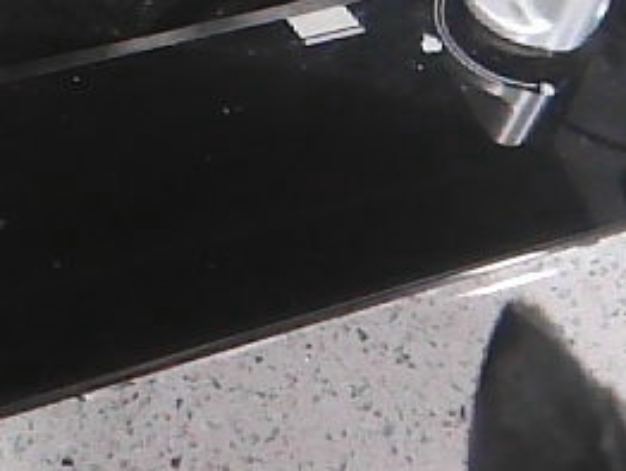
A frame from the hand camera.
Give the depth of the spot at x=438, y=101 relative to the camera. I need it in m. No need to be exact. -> 0.33 m
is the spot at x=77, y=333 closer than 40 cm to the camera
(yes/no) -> yes
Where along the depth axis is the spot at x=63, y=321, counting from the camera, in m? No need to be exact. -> 0.28 m
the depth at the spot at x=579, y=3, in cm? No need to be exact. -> 33 cm
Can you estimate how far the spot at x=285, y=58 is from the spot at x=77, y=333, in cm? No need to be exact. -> 10 cm
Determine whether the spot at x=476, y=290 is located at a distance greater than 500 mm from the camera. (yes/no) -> no
